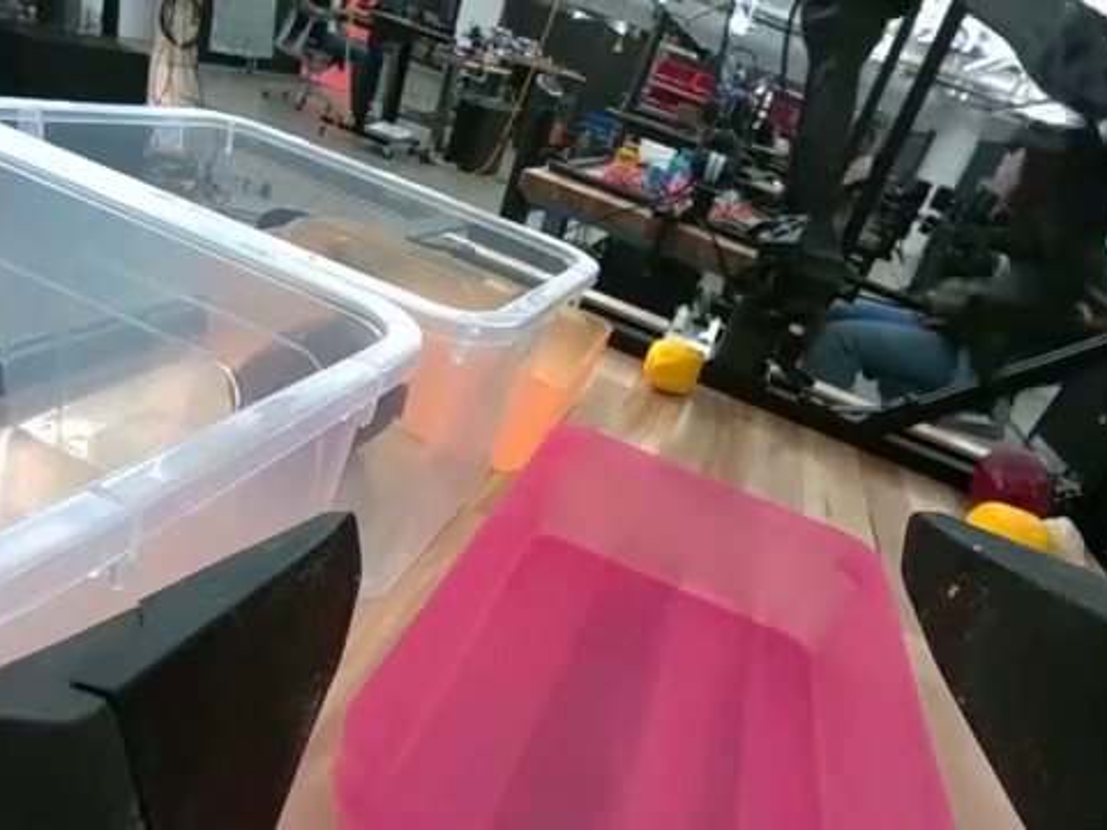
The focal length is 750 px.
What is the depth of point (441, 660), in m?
0.317
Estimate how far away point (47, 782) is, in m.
0.052
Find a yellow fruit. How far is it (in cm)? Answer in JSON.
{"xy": [672, 358], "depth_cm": 68.7}
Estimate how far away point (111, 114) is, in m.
0.368
